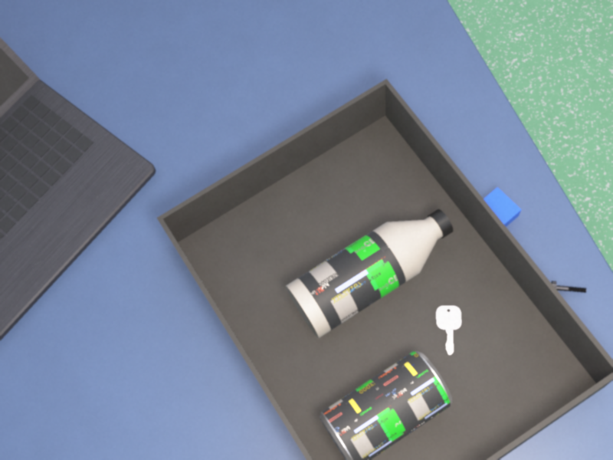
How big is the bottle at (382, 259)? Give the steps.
Physical size ≈ 19.0 cm
Endpoints: (300, 312), (448, 219)
Size in pixels = √((448 − 300)² + (312 − 219)²) = 175 px
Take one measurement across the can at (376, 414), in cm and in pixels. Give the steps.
Physical size ≈ 12.2 cm
Endpoints: (335, 442), (439, 374)
Size in pixels = √((439 − 335)² + (442 − 374)²) = 124 px
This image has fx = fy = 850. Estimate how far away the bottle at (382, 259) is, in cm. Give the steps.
Distance = focal length × physical size ÷ size in pixels = 850 × 19.0 ÷ 175 = 92.3 cm
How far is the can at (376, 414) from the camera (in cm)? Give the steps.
Distance = focal length × physical size ÷ size in pixels = 850 × 12.2 ÷ 124 = 83.6 cm
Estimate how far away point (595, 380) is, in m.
0.88
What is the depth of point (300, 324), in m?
0.94
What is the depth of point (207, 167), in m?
1.02
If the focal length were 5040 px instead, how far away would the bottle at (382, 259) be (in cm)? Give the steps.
Distance = focal length × physical size ÷ size in pixels = 5040 × 19.0 ÷ 175 = 547.2 cm
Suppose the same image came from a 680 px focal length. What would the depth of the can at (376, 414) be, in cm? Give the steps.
Distance = focal length × physical size ÷ size in pixels = 680 × 12.2 ÷ 124 = 66.9 cm
